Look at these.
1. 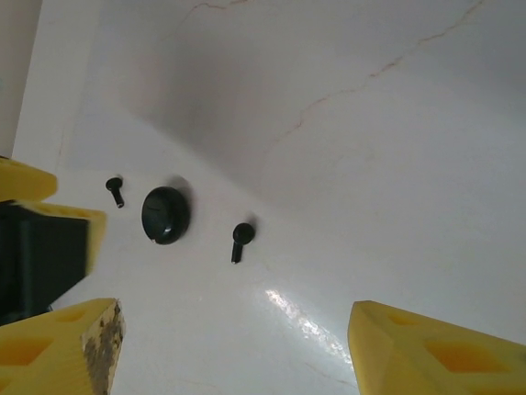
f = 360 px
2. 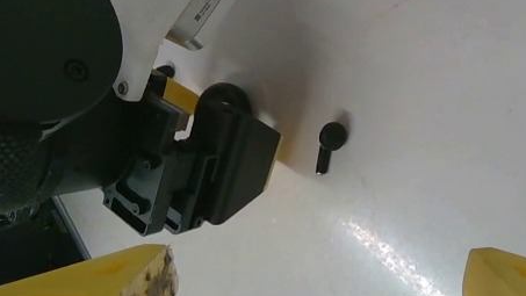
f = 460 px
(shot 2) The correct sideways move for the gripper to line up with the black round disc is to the left.
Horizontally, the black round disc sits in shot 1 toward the left.
